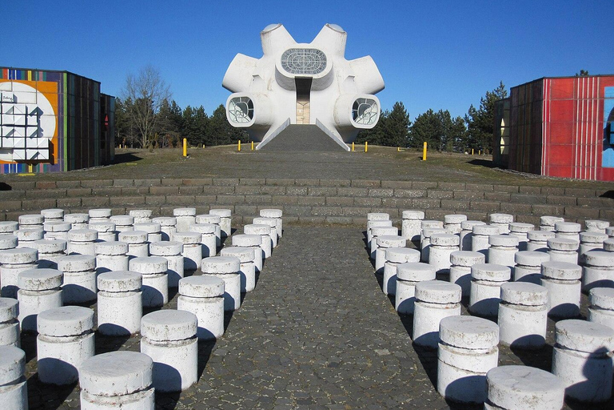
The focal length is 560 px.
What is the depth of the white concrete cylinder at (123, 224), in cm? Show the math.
Edge pixels: (109, 219), (133, 219)
Physical span: about 38.0 cm
Span in the image = 133 - 109 = 24 px
Distance from the camera = focal length * physical span / span in the image = 560 * 38.0 / 24 = 886.7 cm
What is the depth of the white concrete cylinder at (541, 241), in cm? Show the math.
Edge pixels: (527, 236), (554, 236)
Physical span: about 37.8 cm
Span in the image = 554 - 527 = 27 px
Distance from the camera = focal length * physical span / span in the image = 560 * 37.8 / 27 = 784.0 cm
